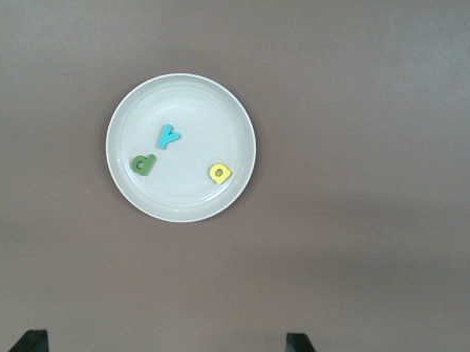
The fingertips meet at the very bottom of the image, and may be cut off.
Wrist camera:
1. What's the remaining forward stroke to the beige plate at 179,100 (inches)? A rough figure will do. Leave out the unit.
16
